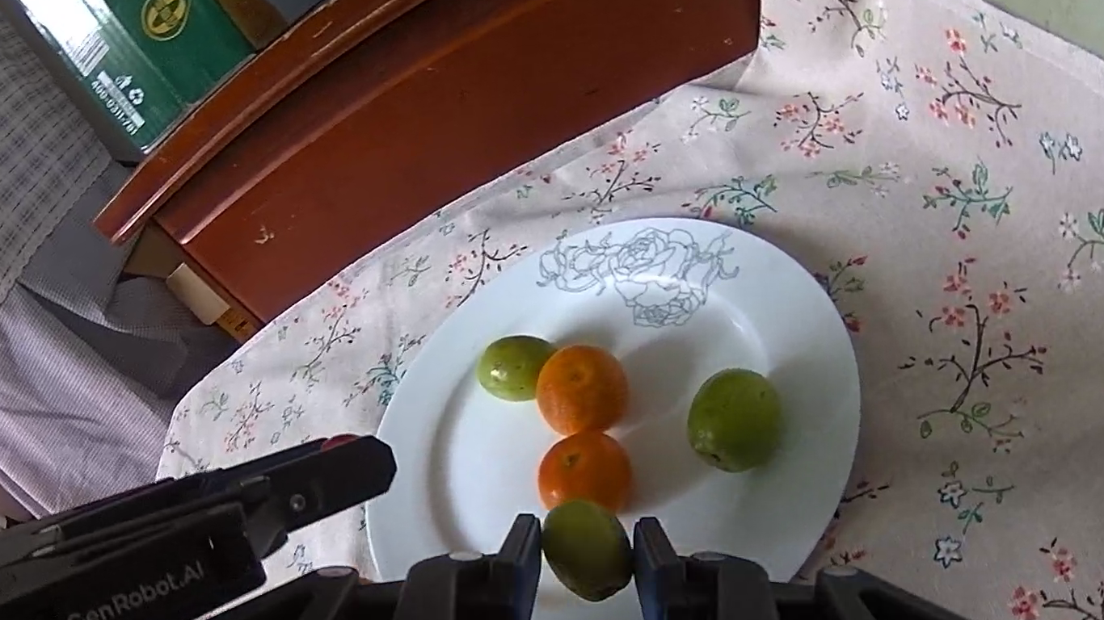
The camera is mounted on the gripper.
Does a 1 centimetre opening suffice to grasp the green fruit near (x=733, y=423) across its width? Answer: no
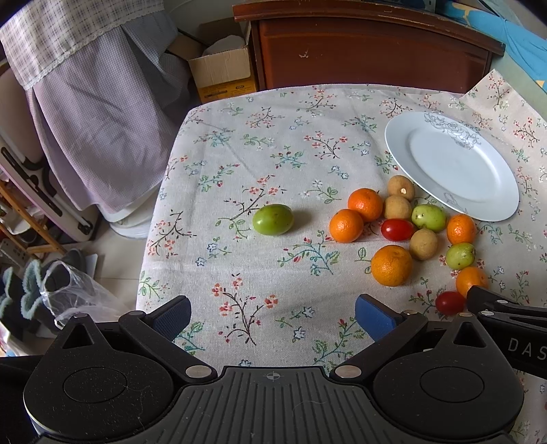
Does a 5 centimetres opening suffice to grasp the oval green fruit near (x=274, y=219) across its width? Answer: yes
